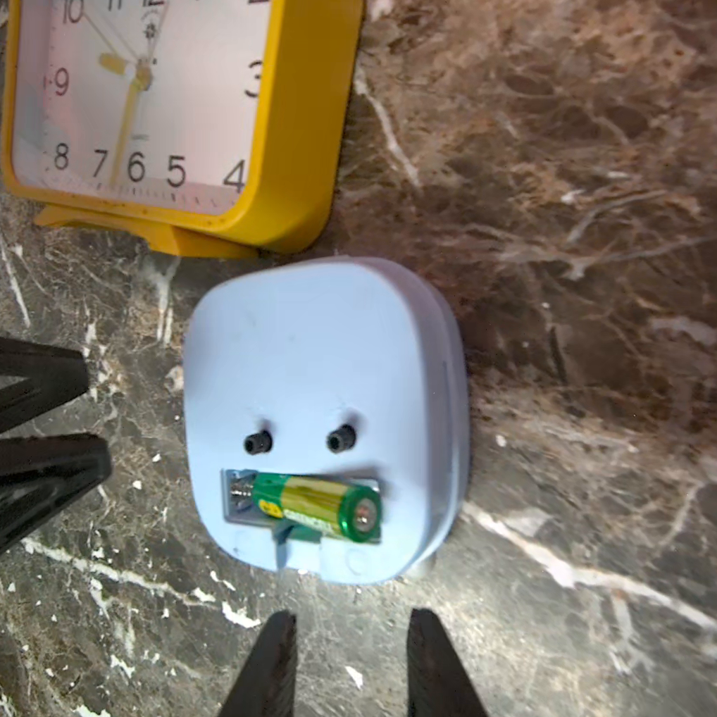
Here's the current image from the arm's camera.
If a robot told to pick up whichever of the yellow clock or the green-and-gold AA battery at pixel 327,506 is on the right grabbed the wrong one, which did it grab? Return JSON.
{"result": "the yellow clock"}
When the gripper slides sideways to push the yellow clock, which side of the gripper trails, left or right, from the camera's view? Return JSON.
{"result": "right"}
